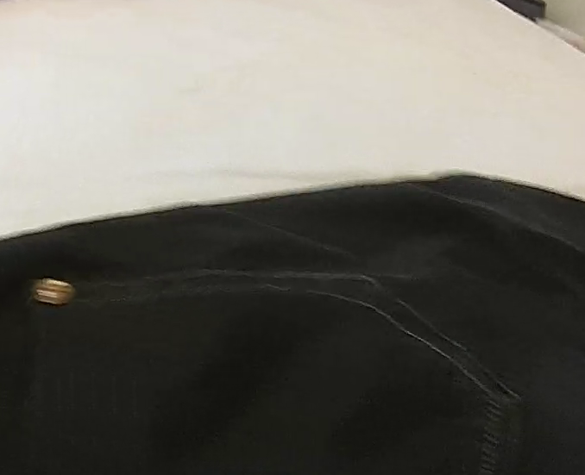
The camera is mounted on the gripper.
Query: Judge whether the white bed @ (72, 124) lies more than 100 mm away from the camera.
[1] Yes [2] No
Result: [1]
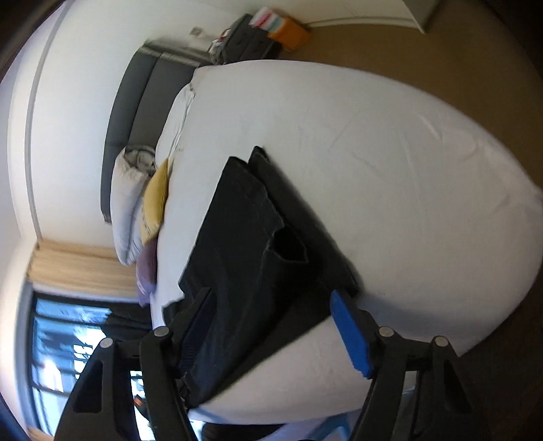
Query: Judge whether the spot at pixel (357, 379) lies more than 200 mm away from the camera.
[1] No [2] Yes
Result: [1]
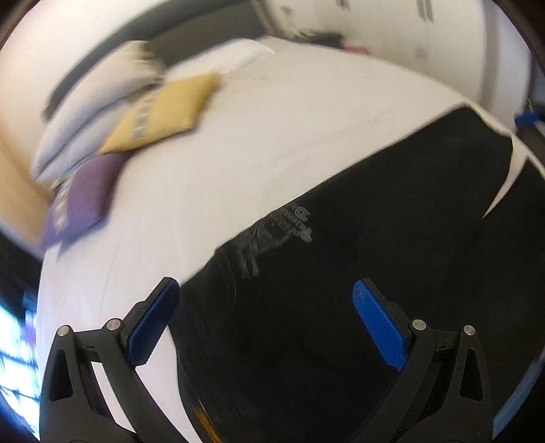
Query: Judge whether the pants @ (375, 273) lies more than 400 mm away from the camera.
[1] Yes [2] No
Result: [2]
